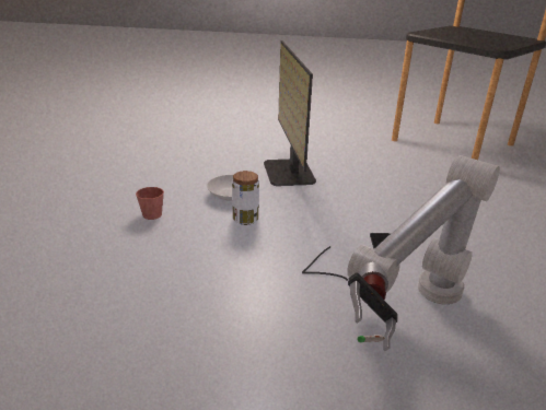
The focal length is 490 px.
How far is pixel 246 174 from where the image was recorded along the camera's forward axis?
1.47 m

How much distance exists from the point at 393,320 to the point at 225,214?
721 mm

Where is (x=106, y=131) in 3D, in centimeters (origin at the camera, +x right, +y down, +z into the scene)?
(-72.3, -31.9, 216.6)

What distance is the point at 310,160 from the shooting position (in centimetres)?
196.5

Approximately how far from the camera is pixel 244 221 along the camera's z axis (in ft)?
4.90

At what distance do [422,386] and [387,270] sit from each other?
9.89 inches

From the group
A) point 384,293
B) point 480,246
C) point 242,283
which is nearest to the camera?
point 384,293

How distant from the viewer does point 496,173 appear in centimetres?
108.8

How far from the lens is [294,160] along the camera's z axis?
1.80 metres

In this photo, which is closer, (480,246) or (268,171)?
(480,246)

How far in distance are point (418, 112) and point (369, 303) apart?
71.53 inches

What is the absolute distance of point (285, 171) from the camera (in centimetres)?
184.1

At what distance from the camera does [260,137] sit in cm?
217.2

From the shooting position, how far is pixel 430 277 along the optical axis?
121.6cm

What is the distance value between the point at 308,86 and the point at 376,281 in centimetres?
68.0

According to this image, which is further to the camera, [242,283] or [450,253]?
[242,283]

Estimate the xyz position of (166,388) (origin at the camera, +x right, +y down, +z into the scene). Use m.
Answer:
(-0.207, 0.360, 0.955)
